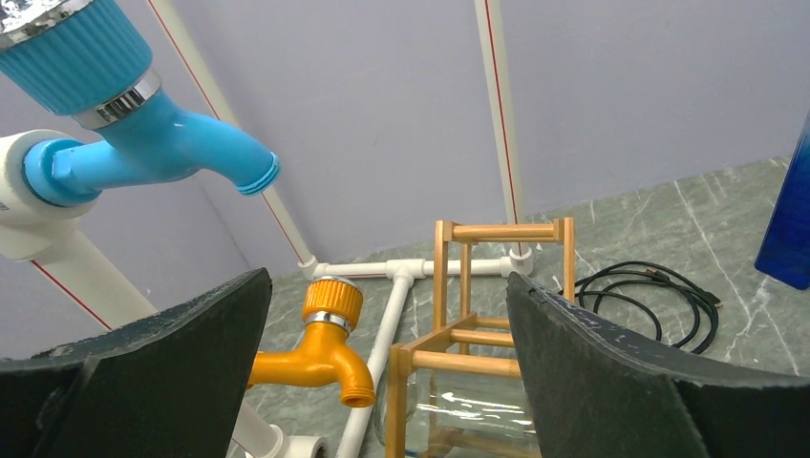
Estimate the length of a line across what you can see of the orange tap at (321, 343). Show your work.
Physical size ≈ 6.8 cm
Endpoints: (312, 386), (336, 277)
Size in pixels = √((336 − 312)² + (386 − 277)²) = 112 px
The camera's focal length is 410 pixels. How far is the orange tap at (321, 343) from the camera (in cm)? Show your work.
Depth = focal length × physical size ÷ size in pixels = 410 × 6.8 ÷ 112 = 24.9 cm
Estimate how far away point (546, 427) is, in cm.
10.8
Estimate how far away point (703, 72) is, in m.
0.631
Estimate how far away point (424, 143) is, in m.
0.684
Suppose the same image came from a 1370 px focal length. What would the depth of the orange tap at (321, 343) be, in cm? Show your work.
Depth = focal length × physical size ÷ size in pixels = 1370 × 6.8 ÷ 112 = 83.2 cm
